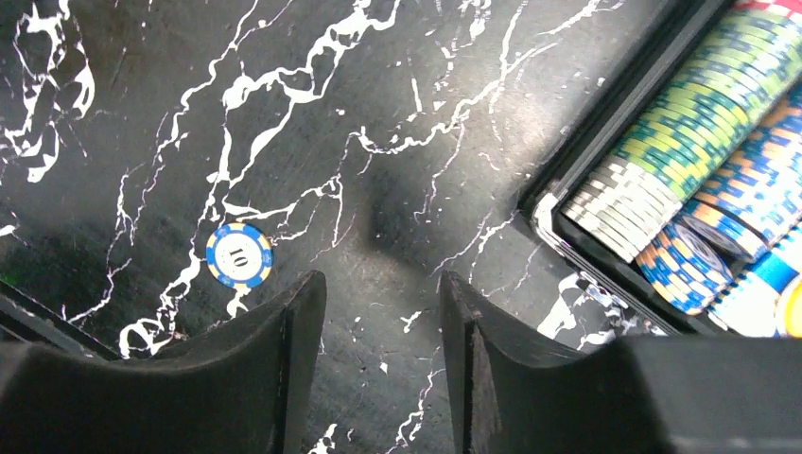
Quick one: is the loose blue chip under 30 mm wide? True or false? False.
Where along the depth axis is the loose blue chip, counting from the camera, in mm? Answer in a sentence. The loose blue chip sits about 240 mm away.
